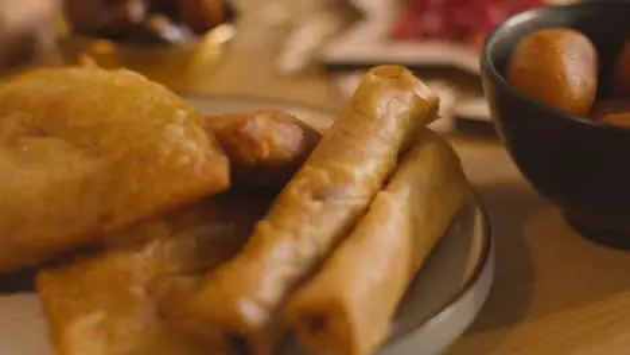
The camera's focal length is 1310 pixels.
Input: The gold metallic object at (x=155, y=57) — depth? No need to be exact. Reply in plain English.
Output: Its depth is about 32 in.
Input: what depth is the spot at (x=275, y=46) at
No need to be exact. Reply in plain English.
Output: Its depth is about 37 in.
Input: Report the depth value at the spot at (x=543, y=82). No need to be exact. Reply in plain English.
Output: Close to 24 in.
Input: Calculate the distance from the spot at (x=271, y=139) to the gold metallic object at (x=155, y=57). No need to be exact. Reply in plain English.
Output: Close to 10 in.
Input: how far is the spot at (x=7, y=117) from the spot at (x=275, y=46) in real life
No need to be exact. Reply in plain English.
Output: Looks like 14 in.
